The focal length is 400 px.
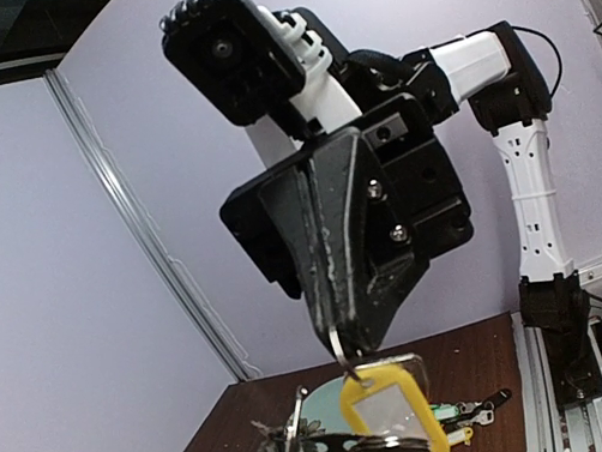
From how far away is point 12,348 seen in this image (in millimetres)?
579

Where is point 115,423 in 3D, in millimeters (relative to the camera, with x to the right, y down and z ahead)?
(-372, 395, 684)

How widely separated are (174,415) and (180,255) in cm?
37.8

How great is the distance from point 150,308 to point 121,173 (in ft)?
1.088

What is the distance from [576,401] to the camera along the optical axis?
395 mm

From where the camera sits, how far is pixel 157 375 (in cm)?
82.2

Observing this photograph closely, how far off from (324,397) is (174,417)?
364 mm

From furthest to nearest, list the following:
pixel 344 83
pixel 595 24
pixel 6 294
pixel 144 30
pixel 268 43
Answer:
pixel 144 30
pixel 6 294
pixel 595 24
pixel 344 83
pixel 268 43

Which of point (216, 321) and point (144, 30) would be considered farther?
point (216, 321)

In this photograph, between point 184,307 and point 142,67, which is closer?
point 142,67

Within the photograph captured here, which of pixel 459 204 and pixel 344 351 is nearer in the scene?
pixel 344 351

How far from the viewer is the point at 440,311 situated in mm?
729

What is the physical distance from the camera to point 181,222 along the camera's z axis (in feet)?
2.935

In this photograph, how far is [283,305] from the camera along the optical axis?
35.07 inches

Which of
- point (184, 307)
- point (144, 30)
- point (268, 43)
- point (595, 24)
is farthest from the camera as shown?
point (184, 307)

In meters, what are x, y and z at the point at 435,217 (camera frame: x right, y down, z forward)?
(0.057, -0.004, 0.164)

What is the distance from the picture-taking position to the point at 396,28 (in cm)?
58.6

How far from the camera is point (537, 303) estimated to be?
1.424 feet

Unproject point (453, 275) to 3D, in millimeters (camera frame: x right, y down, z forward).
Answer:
(278, 86, 693)

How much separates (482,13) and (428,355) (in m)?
0.584

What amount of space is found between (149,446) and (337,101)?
825 mm

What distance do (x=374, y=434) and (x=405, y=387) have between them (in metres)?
0.015

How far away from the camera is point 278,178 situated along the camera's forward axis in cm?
15.8
